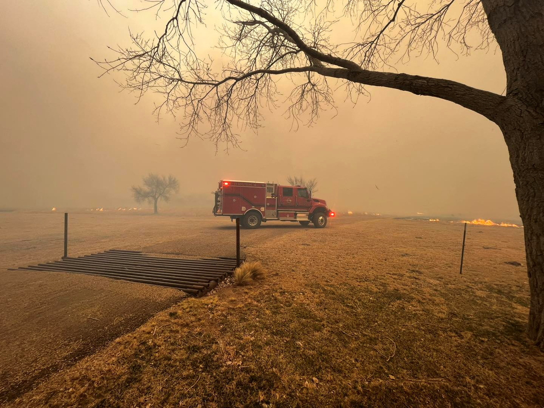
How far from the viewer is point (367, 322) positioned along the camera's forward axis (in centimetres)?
273

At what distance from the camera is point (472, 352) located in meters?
2.16

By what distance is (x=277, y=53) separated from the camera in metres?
4.38

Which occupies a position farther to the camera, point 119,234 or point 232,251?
point 119,234

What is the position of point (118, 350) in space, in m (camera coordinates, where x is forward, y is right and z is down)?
(2.04, -1.52, 1.45)

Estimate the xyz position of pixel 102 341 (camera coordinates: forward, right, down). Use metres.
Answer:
(2.19, -1.80, 1.47)

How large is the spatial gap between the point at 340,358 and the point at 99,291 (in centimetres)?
381

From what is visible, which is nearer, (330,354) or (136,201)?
(330,354)

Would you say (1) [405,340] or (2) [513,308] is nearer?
(1) [405,340]

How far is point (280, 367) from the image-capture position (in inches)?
75.6

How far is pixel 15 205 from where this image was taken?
78.9 m

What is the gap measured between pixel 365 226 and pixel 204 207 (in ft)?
187

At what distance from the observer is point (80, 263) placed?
5.25 metres

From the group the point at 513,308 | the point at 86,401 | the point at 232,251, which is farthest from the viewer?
the point at 232,251

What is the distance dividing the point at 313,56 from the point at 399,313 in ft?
13.6

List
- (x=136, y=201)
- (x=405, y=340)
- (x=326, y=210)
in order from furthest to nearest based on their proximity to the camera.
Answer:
(x=136, y=201) > (x=326, y=210) > (x=405, y=340)

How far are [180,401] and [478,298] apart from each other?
4.70 m

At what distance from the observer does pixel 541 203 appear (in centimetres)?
219

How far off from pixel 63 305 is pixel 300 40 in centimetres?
540

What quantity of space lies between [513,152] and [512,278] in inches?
166

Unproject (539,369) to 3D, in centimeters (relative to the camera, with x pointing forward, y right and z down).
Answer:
(193, 251, 155)

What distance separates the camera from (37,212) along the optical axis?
31938 millimetres

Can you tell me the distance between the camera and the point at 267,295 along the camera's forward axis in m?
3.51
